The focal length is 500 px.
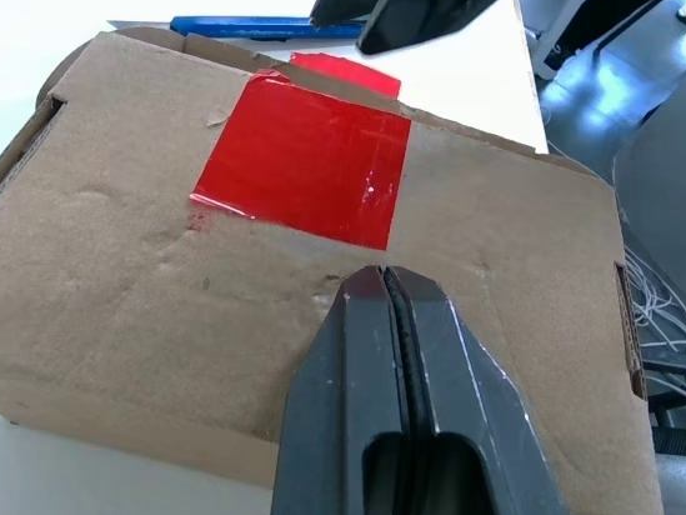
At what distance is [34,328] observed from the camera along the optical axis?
3.37 inches

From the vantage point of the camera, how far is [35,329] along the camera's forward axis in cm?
8.6

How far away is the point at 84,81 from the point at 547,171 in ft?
0.412

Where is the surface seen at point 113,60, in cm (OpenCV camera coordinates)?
(-6.0, -5.1, 12.7)

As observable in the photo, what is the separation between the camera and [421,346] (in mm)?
68

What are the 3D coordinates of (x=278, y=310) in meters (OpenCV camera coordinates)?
(-0.013, 0.011, 0.100)

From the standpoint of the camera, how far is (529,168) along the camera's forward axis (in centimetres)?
13.9

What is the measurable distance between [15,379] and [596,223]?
0.454ft

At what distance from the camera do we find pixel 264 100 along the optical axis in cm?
12.8

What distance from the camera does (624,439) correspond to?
3.96 inches

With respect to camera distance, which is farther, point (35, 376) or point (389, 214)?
point (389, 214)

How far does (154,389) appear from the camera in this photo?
8.5 cm

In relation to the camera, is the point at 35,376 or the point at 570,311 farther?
the point at 570,311

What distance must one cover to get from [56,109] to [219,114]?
3.9cm

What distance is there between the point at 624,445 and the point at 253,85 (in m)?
0.121

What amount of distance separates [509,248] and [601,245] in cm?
2.9

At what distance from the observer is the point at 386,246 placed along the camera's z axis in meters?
0.115

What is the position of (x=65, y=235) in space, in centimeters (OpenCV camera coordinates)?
(-5.4, -0.4, 9.6)

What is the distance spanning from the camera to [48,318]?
0.285 ft

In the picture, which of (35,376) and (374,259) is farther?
(374,259)

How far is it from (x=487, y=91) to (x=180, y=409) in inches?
9.20
